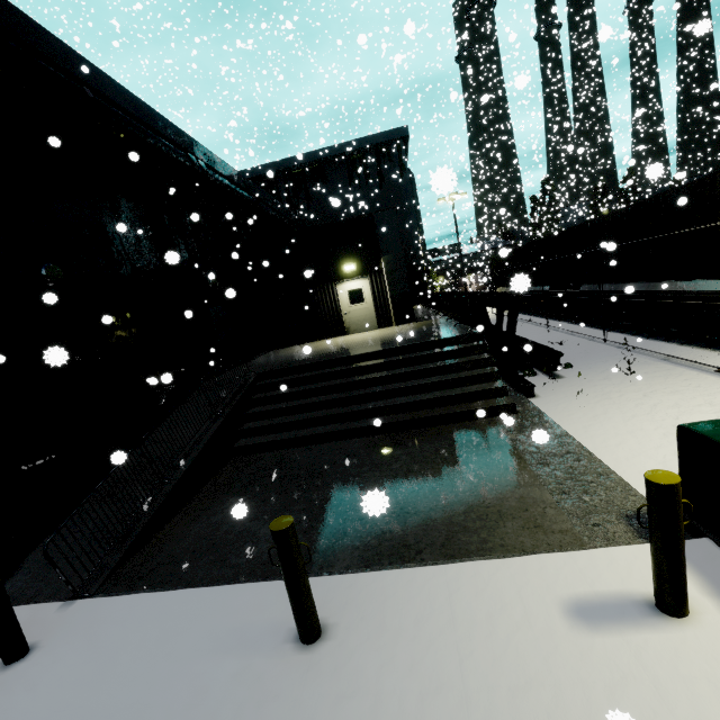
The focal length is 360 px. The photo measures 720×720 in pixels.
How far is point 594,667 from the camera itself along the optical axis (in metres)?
2.60

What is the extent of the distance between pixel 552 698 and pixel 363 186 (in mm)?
33234

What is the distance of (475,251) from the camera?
2803 inches

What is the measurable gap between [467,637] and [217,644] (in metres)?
2.33

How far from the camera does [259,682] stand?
3.00 metres

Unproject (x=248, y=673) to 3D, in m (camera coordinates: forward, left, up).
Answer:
(3.09, 0.96, -2.69)

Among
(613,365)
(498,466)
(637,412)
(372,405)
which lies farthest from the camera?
(613,365)

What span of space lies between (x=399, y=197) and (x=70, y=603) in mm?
32012

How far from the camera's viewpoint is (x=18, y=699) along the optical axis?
130 inches

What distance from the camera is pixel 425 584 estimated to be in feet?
11.9

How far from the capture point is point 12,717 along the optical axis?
3148 millimetres

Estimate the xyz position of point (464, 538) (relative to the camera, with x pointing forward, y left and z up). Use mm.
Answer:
(4273, -1235, -2117)

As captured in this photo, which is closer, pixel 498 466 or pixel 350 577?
pixel 350 577

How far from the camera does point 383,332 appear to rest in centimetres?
1484

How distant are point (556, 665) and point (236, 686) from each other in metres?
2.54

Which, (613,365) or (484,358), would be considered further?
(613,365)

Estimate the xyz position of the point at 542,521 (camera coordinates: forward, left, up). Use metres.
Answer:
(4.28, -2.17, -1.92)

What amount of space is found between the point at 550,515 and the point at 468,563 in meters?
1.31

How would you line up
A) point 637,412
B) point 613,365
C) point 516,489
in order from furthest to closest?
point 613,365, point 637,412, point 516,489

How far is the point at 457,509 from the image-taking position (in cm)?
484

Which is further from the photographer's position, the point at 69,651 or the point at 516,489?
the point at 516,489

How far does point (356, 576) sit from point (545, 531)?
2.20 m

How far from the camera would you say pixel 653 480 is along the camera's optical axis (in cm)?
269
